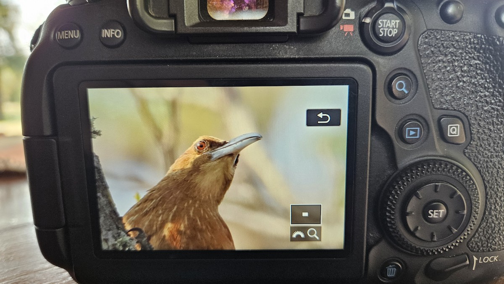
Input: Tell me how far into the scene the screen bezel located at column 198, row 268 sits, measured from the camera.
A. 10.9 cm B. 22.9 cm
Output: A
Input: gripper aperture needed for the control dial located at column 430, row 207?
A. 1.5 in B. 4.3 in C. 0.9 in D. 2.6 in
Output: C
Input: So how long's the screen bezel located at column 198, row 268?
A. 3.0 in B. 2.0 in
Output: A
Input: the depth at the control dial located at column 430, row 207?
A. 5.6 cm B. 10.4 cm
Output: B
